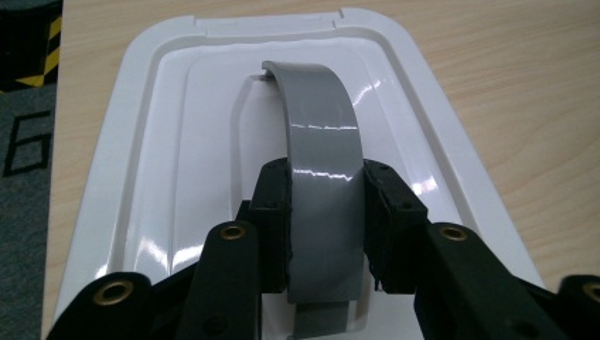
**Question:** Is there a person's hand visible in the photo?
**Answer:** No, there isn't

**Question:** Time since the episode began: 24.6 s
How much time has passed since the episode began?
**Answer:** 24.6 seconds

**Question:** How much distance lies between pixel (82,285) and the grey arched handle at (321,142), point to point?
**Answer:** about 115mm

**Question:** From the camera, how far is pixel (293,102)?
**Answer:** about 100mm

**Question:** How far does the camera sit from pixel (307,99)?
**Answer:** about 101mm

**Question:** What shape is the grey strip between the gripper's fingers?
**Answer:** A curved arch

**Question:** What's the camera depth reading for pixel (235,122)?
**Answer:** about 173mm

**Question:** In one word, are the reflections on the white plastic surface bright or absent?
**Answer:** Bright

